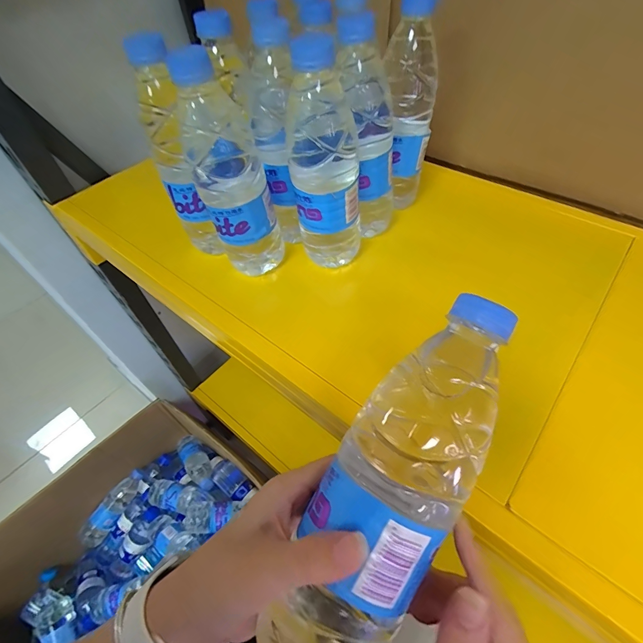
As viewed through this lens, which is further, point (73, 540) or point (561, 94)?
point (73, 540)

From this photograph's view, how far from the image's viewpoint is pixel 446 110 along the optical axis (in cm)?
48.5

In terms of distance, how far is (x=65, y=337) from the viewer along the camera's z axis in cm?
155.2

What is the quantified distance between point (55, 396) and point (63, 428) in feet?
0.638

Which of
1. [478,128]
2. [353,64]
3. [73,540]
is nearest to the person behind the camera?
[353,64]

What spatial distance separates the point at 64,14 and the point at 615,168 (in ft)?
2.240

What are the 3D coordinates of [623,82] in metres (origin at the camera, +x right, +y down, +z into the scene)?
(0.331, -0.262, 0.392)

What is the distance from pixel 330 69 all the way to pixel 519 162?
1.089ft

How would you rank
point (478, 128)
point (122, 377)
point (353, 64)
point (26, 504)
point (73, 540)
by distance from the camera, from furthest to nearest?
1. point (122, 377)
2. point (73, 540)
3. point (26, 504)
4. point (478, 128)
5. point (353, 64)

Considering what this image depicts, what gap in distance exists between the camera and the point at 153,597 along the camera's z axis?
0.633 feet

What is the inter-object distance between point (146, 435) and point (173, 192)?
765mm

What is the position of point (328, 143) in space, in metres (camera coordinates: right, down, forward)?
(0.007, -0.163, 0.325)

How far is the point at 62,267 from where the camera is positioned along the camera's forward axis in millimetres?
1195

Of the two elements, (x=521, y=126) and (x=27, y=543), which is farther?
(x=27, y=543)

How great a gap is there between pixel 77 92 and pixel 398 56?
0.560 metres

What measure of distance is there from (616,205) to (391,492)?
0.477 m

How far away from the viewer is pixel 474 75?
0.451 meters

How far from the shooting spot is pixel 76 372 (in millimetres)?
1495

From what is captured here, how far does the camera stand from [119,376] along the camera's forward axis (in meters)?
1.429

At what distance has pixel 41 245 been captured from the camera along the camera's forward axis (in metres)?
1.095

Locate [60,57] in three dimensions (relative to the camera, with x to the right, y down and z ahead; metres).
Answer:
(-0.346, -0.349, 0.472)

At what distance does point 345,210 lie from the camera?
1.142 ft

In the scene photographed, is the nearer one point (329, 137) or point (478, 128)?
point (329, 137)
